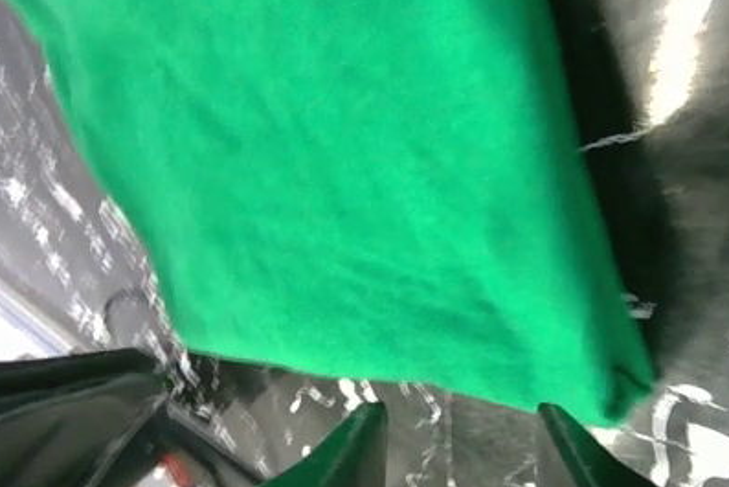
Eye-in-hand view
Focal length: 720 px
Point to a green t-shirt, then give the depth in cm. 331,149, 18 centimetres
